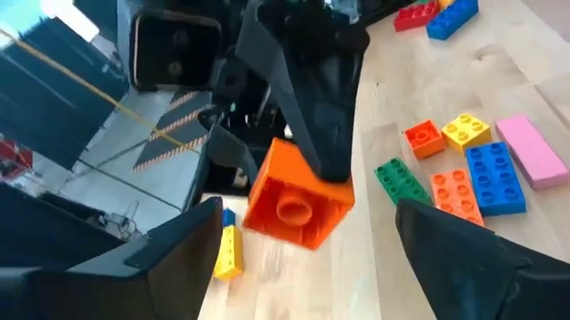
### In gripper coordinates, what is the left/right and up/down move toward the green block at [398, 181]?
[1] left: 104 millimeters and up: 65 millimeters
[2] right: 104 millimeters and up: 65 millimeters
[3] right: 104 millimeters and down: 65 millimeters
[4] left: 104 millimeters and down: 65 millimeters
3

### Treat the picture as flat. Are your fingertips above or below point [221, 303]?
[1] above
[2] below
1

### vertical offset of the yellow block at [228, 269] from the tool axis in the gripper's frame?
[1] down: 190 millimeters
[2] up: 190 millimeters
1

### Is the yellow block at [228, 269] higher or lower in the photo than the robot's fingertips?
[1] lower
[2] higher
1

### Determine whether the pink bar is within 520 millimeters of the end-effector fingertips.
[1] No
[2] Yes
2

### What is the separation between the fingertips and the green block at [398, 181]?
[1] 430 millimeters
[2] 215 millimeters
2

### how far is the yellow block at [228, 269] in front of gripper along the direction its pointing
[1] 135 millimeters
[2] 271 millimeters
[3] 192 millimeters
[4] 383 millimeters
3

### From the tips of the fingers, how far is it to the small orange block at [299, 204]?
10 millimeters

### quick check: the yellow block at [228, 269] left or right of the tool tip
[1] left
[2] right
1

